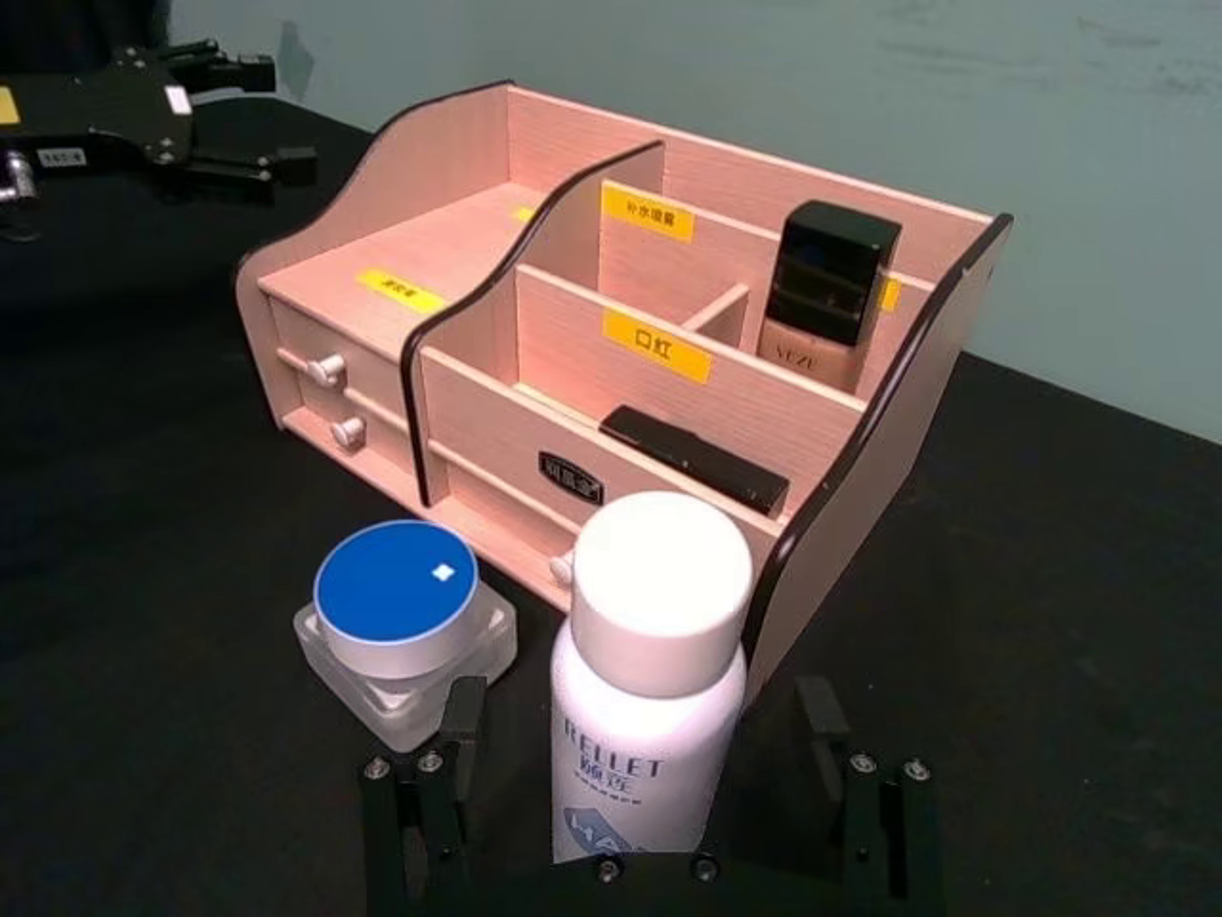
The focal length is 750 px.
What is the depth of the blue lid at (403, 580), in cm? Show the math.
Real size ≈ 5.3 cm
Endpoints: (316, 580), (476, 580)
Size in the image = 476 − 316 = 160 px
Depth = focal length × real size ÷ size in the image = 750 × 5.3 ÷ 160 = 24.8 cm
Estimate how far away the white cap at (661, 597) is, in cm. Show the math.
Real size ≈ 4.0 cm
Endpoints: (658, 696), (665, 494)
Size in the image = √((665 − 658)² + (696 − 494)²) = 202 px
Depth = focal length × real size ÷ size in the image = 750 × 4.0 ÷ 202 = 14.9 cm
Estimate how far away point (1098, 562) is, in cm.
34.5
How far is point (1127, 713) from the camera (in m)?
0.29
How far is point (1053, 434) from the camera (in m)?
0.42
